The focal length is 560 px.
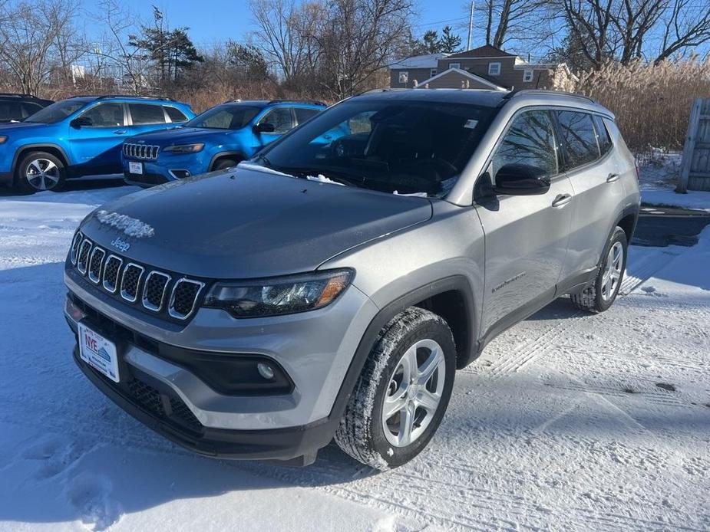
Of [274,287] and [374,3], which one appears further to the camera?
[374,3]

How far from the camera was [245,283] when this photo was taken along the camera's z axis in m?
2.07

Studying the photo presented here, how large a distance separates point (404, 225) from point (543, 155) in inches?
60.0

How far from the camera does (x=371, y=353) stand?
2328mm

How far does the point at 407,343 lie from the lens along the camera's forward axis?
7.93ft

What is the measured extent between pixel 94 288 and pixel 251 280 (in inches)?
34.3

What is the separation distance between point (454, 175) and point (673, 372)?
2.09 meters

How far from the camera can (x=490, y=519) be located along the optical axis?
2365 mm

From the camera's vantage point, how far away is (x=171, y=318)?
2.12m

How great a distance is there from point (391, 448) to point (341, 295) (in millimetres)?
833

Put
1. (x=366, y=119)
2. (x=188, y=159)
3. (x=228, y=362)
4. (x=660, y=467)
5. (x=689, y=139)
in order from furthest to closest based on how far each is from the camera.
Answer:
(x=689, y=139), (x=188, y=159), (x=366, y=119), (x=660, y=467), (x=228, y=362)

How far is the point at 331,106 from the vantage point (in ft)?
13.4

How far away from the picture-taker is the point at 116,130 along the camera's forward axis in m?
9.77

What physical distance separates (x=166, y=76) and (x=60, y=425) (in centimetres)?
3151

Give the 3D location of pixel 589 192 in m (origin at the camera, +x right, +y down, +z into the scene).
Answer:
(1.61, -0.51, 3.88)

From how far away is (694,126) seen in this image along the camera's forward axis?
35.1 ft

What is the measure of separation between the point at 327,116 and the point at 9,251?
3.76 metres

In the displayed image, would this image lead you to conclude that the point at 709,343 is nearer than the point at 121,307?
No

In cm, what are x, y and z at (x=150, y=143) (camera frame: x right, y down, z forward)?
(-300, -180, 829)

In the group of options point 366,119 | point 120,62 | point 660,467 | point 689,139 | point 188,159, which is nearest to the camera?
point 660,467

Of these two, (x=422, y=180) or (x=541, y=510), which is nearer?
(x=541, y=510)

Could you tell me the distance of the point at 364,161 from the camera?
10.7 ft

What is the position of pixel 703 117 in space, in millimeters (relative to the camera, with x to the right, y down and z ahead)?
(6655, -2836, 10766)
